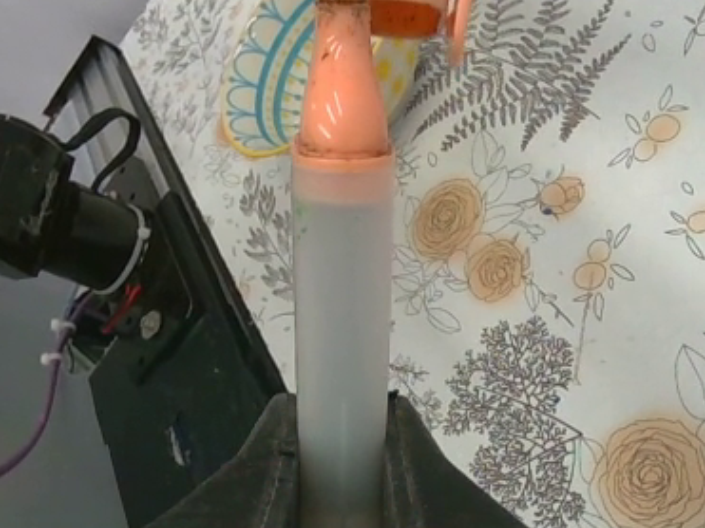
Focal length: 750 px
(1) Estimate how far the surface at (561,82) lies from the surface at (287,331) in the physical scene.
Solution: My estimate is 17.6 cm.
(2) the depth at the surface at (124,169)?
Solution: Roughly 57.9 cm.
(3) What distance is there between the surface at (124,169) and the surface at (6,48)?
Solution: About 23.2 cm, straight-line.
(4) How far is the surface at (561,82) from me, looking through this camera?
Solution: Somewhere near 32.1 cm.
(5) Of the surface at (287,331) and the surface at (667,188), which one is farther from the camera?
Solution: The surface at (287,331) is more distant.
